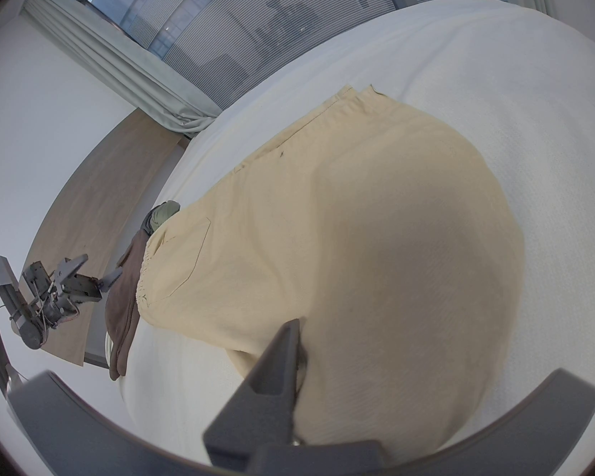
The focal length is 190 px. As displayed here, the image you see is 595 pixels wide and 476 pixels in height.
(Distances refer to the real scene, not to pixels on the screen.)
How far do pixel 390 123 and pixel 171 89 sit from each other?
52.96 inches

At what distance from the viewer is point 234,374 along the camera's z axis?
0.433 feet

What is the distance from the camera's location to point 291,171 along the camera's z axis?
166mm

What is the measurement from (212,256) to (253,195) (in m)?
0.073

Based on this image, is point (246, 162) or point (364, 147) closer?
point (364, 147)

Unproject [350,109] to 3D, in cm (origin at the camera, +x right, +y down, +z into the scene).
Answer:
(5.3, -12.9, 15.9)

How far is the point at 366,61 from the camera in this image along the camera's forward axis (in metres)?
0.239

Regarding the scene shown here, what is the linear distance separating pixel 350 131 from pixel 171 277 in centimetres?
24.0

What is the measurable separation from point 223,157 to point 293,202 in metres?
0.354

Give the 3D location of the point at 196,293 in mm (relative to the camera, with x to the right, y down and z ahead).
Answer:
(-89, 50, 149)

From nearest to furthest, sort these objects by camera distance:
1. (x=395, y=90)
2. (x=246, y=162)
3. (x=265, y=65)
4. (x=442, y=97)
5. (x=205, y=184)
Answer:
(x=442, y=97), (x=395, y=90), (x=246, y=162), (x=205, y=184), (x=265, y=65)

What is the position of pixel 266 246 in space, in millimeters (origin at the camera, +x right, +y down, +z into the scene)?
(-23, 7, 137)

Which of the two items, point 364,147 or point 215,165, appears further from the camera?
point 215,165

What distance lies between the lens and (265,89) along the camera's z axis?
1.941 ft

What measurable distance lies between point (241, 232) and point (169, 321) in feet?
0.389

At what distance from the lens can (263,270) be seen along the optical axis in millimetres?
129

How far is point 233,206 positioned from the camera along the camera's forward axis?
0.635 ft

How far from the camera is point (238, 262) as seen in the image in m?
0.147

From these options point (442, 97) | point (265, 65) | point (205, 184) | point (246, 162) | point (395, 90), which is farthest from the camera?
point (265, 65)

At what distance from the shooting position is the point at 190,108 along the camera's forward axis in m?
0.930

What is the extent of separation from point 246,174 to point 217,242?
0.299 feet

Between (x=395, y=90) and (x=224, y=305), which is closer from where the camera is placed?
(x=224, y=305)

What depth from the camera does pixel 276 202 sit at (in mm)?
155
